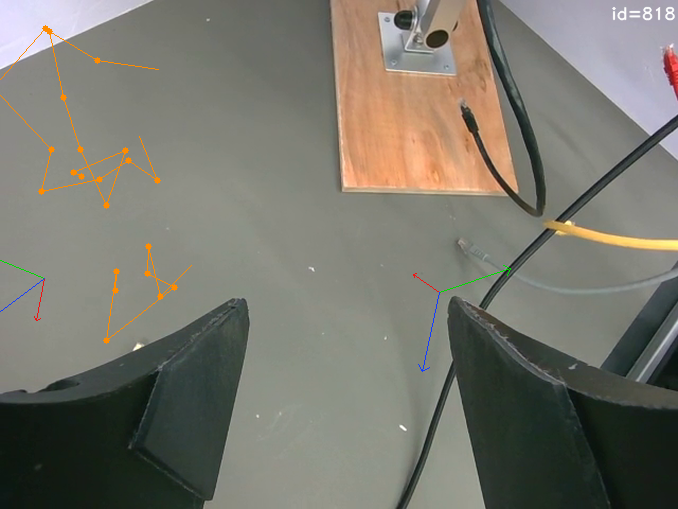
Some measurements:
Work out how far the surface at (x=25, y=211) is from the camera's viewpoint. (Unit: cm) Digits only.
41.7
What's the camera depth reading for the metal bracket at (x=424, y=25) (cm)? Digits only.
49.4
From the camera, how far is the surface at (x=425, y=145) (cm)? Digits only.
51.4
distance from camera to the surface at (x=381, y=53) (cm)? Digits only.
54.8
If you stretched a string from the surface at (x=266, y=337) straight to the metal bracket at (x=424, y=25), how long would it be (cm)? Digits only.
40.6
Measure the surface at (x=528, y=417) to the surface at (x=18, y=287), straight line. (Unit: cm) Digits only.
46.9
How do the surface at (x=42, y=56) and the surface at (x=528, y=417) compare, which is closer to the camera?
surface at (x=528, y=417)
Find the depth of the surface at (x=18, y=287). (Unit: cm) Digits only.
39.4
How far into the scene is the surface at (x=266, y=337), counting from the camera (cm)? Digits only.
41.8
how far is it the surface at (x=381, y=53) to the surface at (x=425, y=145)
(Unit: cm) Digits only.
14.6
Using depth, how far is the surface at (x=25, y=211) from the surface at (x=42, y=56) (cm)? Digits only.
19.7
